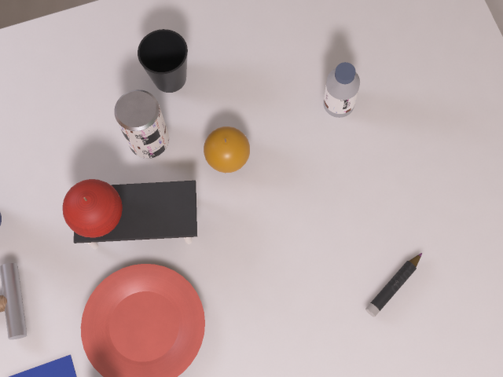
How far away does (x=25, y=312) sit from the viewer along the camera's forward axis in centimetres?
112.8

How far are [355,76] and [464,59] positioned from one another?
8.97 inches

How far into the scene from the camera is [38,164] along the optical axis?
1.201m

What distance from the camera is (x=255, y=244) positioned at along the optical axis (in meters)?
1.151

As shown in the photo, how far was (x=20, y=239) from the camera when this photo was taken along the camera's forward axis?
1163mm

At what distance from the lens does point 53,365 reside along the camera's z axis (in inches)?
43.28

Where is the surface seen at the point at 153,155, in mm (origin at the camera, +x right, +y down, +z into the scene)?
(-154, -53, 1186)

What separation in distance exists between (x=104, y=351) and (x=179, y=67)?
43.9 centimetres

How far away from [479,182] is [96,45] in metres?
0.667

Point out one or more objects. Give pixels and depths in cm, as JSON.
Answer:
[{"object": "hammer", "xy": [12, 301], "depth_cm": 110.7}, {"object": "cup", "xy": [164, 58], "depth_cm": 123.3}]

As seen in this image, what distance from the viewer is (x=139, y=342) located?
3.627ft

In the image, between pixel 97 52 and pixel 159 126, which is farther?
pixel 97 52

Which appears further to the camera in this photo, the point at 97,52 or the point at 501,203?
the point at 97,52

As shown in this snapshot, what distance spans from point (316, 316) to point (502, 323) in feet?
0.897

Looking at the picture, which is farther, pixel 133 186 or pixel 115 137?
pixel 115 137

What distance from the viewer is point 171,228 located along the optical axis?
1098 mm

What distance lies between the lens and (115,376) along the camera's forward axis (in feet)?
3.546

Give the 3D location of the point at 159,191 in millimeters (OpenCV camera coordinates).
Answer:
(-137, 4, 1117)
